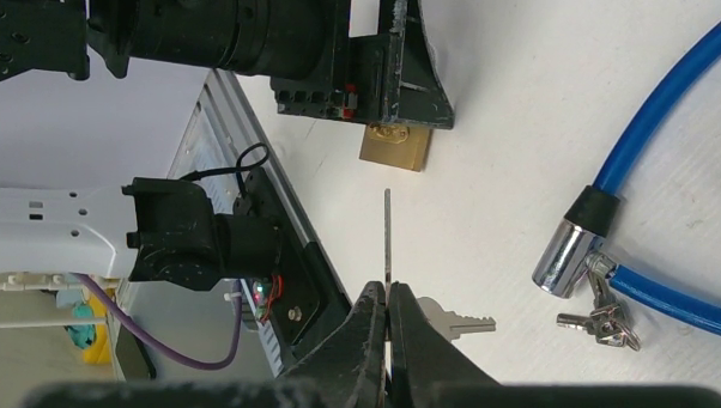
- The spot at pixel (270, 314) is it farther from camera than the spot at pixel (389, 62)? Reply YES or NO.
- YES.
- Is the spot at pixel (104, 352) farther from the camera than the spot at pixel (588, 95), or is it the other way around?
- It would be the spot at pixel (104, 352).
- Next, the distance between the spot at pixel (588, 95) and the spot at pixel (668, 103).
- Straight line: 5.0 cm.
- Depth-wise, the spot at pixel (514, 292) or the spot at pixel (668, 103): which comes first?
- The nearer one is the spot at pixel (668, 103).
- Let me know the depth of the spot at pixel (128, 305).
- The camera is 88.8 cm from the spot at pixel (128, 305).
